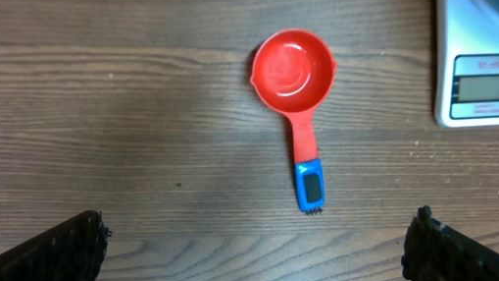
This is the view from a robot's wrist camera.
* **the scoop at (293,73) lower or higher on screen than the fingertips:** higher
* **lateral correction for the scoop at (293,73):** right
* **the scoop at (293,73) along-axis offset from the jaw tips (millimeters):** 186
